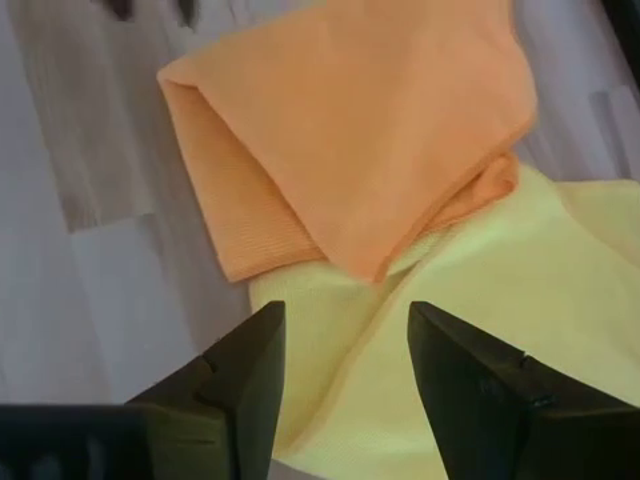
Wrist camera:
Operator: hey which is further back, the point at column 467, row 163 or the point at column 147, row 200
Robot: point at column 467, row 163
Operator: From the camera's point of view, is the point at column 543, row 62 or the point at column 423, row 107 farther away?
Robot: point at column 543, row 62
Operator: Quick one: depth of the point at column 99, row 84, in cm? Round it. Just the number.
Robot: 24
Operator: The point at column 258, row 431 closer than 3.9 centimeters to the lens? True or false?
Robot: False.
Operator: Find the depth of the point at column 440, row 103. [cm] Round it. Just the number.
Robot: 27
